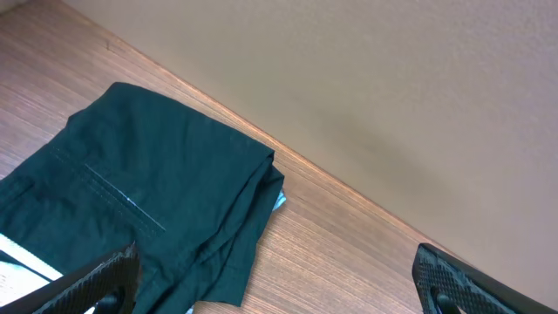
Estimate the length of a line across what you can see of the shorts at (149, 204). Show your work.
Actual span ≈ 28.5 cm
Opposite edges: (37, 150), (254, 255)
Span in pixels = √((254 − 37)² + (255 − 150)²) = 241 px
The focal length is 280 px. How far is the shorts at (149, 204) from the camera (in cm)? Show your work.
Depth = focal length × actual span ÷ span in pixels = 280 × 28.5 ÷ 241 = 33.1 cm
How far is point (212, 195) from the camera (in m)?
0.354
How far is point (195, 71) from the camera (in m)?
0.461
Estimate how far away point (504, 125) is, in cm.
29.6
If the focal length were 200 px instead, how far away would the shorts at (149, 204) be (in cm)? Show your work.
Depth = focal length × actual span ÷ span in pixels = 200 × 28.5 ÷ 241 = 23.7 cm
